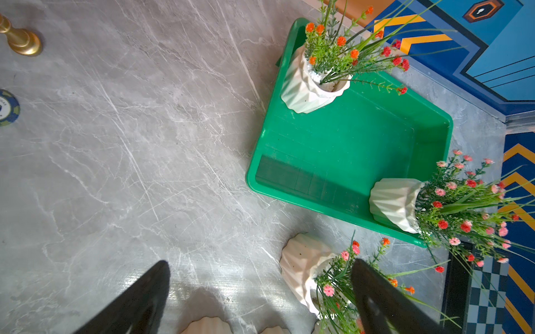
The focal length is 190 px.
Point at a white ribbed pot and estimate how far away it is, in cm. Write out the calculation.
Pixel: (303, 96)
Edges: (288, 70), (329, 103)
Size in the image = √((329 - 288)² + (103 - 70)²) = 53 px
True size ≈ 7.7 cm
Distance = focal length × true size / size in the image = 190 × 7.7 / 53 = 27.6 cm
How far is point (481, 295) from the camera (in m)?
0.431
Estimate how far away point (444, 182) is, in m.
0.272
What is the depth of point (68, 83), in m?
0.241
